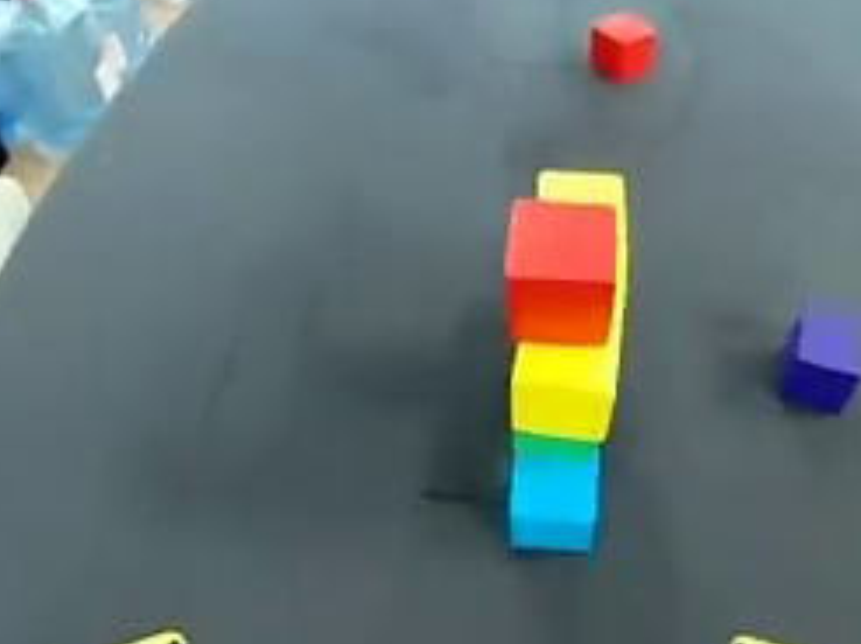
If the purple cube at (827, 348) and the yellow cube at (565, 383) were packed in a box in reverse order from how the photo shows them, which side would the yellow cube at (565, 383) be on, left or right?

right

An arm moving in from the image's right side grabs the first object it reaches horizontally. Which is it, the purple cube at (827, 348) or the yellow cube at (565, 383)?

the purple cube

